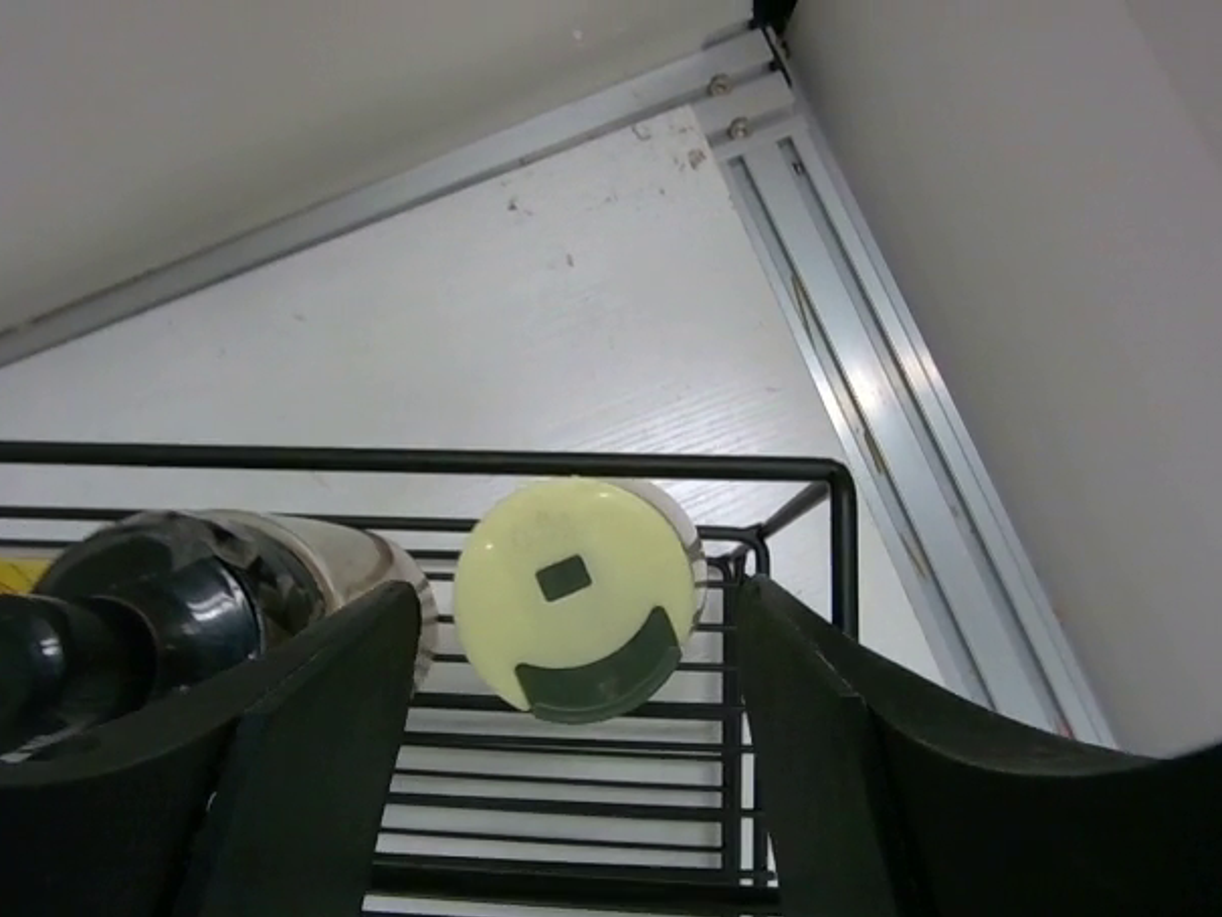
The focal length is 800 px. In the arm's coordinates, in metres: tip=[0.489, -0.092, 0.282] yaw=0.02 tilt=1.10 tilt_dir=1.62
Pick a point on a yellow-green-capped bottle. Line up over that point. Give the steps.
Yellow-green-capped bottle: at (576, 598)
Spot straight below the gripper: (578, 595)
Error right in the picture ≈ 0.000 m
Error up in the picture ≈ 0.000 m
Picture right, in the arm's axes = (cos(yaw), sin(yaw)) = (cos(0.02), sin(0.02)) = (1.000, 0.020)
Picture up, in the arm's axes = (-sin(yaw), cos(yaw)) = (-0.020, 1.000)
Move = error right × picture right + error up × picture up = 0.000 × (1.000, 0.020) + 0.000 × (-0.020, 1.000) = (0.000, 0.000) m
Goal = tip + move = (0.489, -0.092) + (0.000, 0.000) = (0.489, -0.092) m
Distance to move = √(0.000² + 0.000²) = 0.000 m
Already lined up (within 0.02 m)? 0.000 < 0.02, so yes
